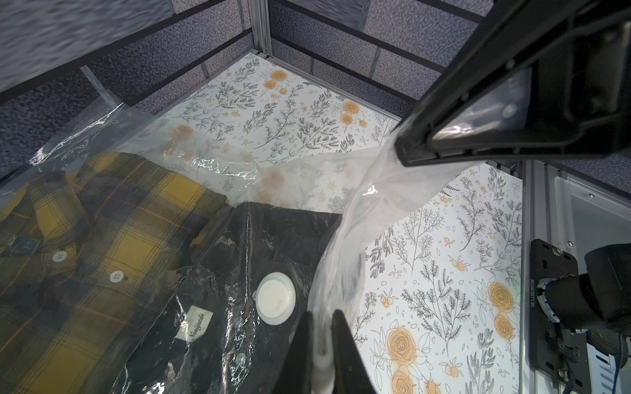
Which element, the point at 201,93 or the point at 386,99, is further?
the point at 386,99

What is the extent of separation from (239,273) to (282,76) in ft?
1.508

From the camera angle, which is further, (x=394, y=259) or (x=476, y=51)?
(x=394, y=259)

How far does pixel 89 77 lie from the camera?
349 mm

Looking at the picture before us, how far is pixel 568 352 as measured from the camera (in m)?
0.294

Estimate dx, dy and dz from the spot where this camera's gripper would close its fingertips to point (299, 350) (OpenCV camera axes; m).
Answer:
(-0.006, -0.004, -0.024)

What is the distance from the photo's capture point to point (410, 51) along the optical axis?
481 mm

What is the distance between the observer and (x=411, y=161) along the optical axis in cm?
10.2

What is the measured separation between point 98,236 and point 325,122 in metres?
0.405

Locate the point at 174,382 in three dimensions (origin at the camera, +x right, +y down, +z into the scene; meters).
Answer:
(-0.142, 0.171, 0.216)

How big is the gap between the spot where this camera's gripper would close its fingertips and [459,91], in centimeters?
10.2

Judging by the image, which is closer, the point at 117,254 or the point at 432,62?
the point at 117,254

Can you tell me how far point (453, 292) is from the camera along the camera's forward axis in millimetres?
333

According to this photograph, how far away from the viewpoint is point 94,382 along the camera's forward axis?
208 mm

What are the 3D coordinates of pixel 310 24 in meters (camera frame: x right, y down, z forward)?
(-0.021, -0.399, 0.551)

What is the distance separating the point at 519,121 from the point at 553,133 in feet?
0.040

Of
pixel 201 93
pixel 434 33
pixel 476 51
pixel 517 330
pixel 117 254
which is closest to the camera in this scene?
pixel 476 51

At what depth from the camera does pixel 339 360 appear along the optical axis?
67mm

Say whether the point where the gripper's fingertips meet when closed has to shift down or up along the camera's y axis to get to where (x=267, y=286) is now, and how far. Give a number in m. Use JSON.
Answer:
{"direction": "down", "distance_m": 0.051}

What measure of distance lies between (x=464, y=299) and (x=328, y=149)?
326mm

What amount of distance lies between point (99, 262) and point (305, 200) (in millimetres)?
270

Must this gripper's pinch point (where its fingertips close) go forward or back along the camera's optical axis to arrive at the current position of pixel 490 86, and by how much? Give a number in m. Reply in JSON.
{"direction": "back", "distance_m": 0.017}

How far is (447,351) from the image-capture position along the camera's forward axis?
293 millimetres

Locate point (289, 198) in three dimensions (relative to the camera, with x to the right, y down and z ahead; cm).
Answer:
(-5.0, 0.5, 38.0)

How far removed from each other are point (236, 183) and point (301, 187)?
11.2cm

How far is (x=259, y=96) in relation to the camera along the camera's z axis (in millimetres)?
501

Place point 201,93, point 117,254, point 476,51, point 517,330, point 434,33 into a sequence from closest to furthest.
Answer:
point 476,51 → point 117,254 → point 517,330 → point 434,33 → point 201,93
